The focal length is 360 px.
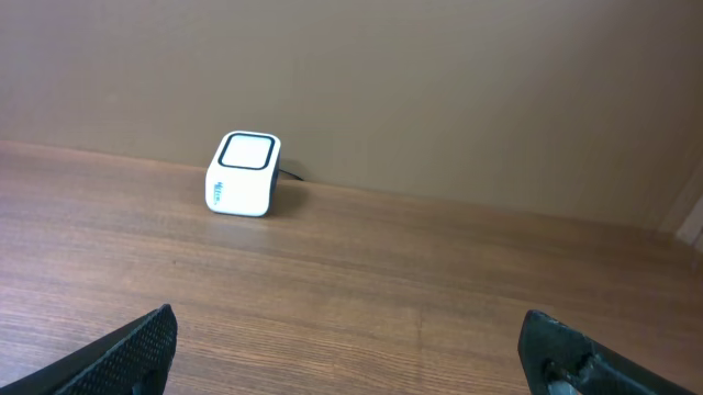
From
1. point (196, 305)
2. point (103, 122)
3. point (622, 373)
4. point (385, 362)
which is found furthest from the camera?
point (103, 122)

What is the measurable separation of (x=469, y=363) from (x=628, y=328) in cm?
20.6

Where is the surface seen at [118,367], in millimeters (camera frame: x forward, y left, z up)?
(72, 47, -35)

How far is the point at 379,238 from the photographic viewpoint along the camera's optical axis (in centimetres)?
49.1

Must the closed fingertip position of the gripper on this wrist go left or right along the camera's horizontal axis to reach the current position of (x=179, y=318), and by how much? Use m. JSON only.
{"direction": "left", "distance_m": 0.155}

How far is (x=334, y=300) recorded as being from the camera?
0.373 m

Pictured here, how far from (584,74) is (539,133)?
103 millimetres

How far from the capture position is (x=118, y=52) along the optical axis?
571 mm

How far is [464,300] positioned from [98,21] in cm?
67.0

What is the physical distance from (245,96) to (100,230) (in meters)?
0.290

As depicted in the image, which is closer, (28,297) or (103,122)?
(28,297)

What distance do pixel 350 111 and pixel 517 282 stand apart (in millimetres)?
350

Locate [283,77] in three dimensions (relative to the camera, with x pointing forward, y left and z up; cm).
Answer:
(56.6, 10.2, 19.1)

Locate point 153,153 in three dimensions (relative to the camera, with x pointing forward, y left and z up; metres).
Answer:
(0.642, 0.352, 0.080)

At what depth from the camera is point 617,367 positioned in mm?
64

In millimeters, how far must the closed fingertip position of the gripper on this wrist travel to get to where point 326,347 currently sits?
243

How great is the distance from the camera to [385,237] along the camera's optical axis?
49.6cm

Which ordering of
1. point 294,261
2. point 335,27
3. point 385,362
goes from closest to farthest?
1. point 385,362
2. point 294,261
3. point 335,27

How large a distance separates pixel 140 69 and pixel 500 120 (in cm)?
59.2

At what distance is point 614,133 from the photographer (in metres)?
0.559

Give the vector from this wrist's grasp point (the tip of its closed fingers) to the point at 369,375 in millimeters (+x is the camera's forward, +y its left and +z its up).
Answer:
(200, -18, -114)

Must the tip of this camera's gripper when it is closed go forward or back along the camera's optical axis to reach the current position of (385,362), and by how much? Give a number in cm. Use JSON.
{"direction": "forward", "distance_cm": 21.4}

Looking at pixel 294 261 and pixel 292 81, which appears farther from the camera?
pixel 292 81

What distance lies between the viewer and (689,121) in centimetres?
54.2

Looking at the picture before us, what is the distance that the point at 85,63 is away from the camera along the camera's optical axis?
0.583 meters

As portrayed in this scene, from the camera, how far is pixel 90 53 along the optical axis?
575 mm
